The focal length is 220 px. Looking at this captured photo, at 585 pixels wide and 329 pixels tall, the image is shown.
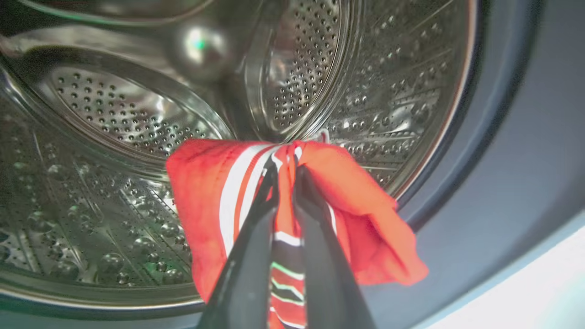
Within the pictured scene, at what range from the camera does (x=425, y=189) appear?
20.1 centimetres

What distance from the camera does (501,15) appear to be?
0.399 feet

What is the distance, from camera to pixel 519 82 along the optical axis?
11.9 cm

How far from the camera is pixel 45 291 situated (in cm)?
13.1

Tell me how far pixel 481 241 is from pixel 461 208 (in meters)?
0.03

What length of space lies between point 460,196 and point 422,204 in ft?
0.12

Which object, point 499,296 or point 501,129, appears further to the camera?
point 499,296

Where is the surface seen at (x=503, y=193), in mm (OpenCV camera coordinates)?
(137, 22, 140)

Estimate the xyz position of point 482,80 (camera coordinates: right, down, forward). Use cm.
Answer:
(12.7, -5.2, 14.4)

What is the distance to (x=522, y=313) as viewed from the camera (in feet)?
0.62

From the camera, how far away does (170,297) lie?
0.20 meters

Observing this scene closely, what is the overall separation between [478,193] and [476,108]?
0.06m

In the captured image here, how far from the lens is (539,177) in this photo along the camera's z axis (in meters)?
0.12

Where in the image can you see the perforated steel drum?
[114, 114]

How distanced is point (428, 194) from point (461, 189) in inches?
1.25

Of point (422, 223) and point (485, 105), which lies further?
point (422, 223)

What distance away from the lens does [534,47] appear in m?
0.11

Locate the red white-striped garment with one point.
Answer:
(215, 192)

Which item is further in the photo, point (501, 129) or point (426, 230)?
point (426, 230)
